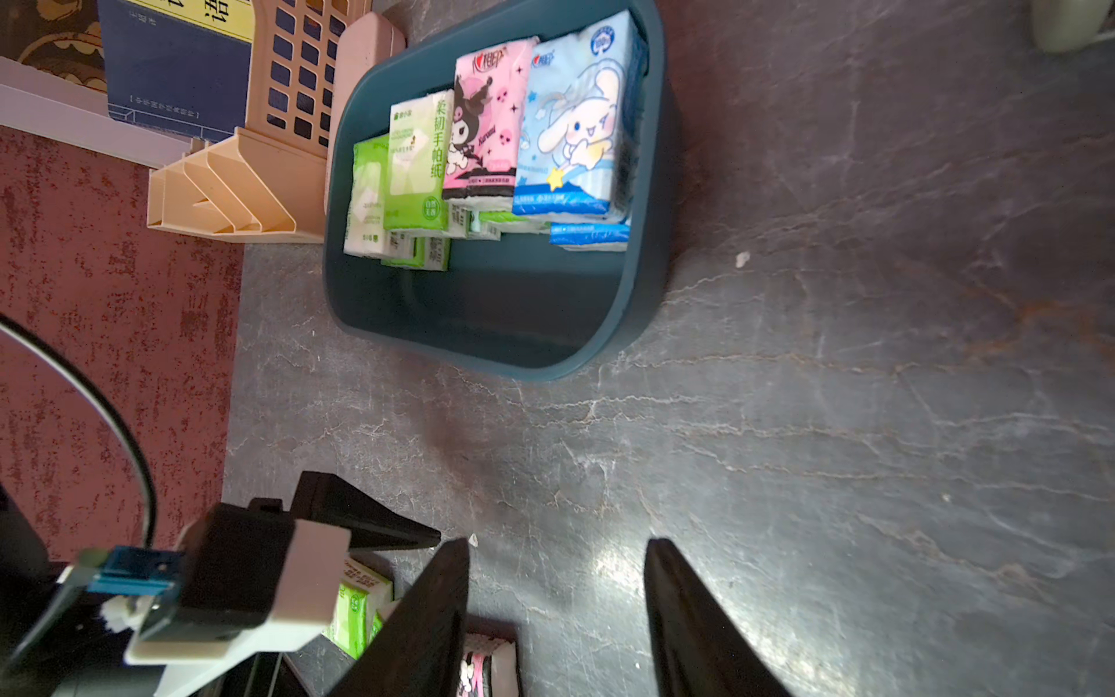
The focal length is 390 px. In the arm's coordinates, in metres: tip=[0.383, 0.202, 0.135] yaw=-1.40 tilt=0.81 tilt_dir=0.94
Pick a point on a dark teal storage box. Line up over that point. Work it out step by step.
Dark teal storage box: pixel (528, 306)
Going straight down, the gripper lands at: (698, 471)
Gap right in the picture ≈ -0.101 m
Gap up in the picture ≈ 0.085 m
Picture right, in the arm's axes = (cos(yaw), sin(yaw)) = (cos(-1.40), sin(-1.40)) = (0.170, -0.985)
Picture up, in the arm's axes = (-sin(yaw), cos(yaw)) = (0.985, 0.170)
Move = gap right × picture right + gap up × picture up = -0.101 × (0.170, -0.985) + 0.085 × (0.985, 0.170) = (0.067, 0.114) m
Goal = tip + move = (0.383, 0.202) + (0.067, 0.114) = (0.450, 0.316) m
Distance to move = √(0.067² + 0.114²) = 0.132 m
Lined up to begin with (within 0.02 m)? 0.132 ≥ 0.02, so no
